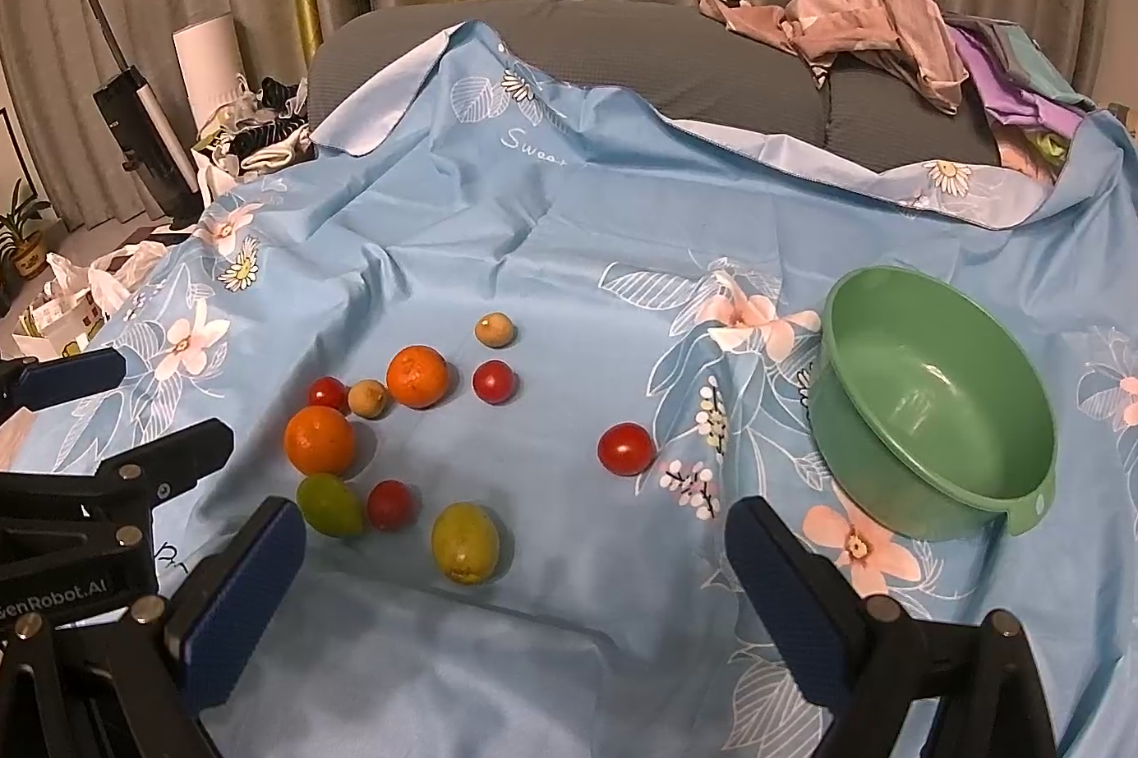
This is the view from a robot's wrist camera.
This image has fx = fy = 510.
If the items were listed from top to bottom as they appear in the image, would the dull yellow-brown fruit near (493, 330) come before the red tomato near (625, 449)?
yes
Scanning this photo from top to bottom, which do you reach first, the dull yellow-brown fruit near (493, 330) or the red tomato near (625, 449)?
the dull yellow-brown fruit
